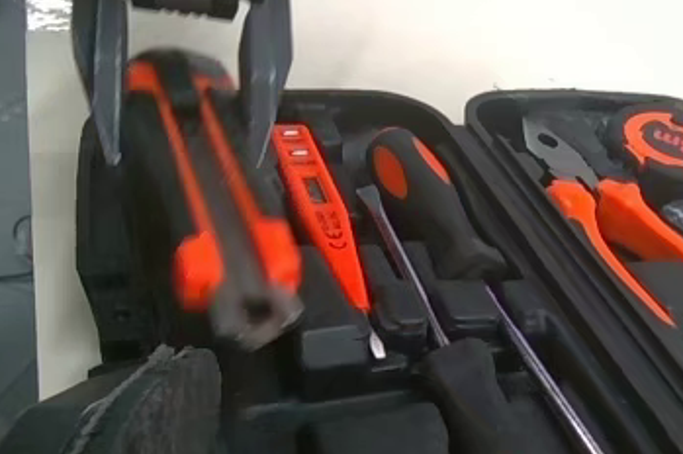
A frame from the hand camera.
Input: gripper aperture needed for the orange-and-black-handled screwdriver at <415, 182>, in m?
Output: 0.024
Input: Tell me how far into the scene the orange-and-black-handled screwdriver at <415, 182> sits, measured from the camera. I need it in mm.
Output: 291
